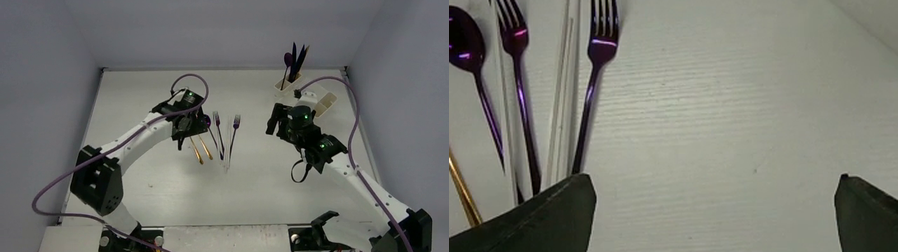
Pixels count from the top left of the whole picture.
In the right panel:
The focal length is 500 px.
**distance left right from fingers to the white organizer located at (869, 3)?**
Right by 8.8 centimetres.

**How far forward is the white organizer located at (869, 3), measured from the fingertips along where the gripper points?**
15.4 centimetres.

